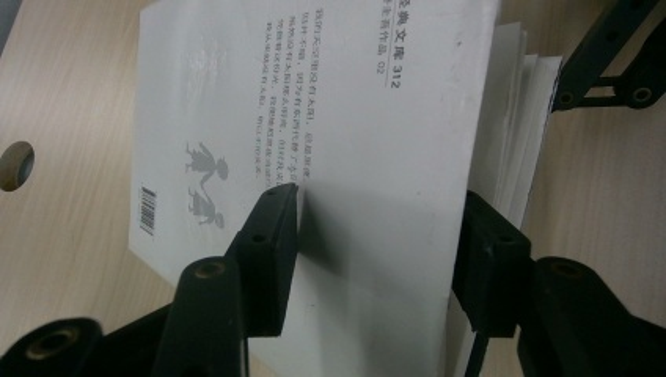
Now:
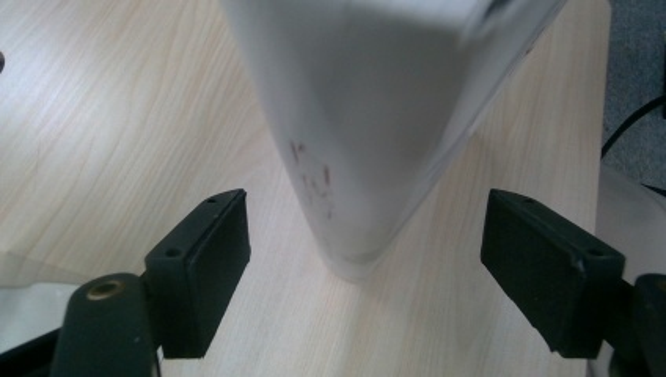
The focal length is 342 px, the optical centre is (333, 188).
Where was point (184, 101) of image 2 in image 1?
hidden
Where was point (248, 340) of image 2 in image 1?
out of view
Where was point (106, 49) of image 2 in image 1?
[108, 117]
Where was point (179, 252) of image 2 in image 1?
on the gripper
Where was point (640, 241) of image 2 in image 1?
out of view
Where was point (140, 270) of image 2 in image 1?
hidden
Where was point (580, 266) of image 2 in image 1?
on the gripper
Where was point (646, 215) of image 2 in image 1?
out of view
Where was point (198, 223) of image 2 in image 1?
on the gripper
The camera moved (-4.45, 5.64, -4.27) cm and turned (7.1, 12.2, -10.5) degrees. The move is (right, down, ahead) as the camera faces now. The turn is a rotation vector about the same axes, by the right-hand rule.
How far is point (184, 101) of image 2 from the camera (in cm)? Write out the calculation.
Match in image 1: hidden, so can't triangulate
Depth by eye ≈ 28.4 cm
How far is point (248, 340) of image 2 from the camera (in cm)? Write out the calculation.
Match in image 1: out of view, so can't triangulate
Depth by eye ≈ 21.4 cm
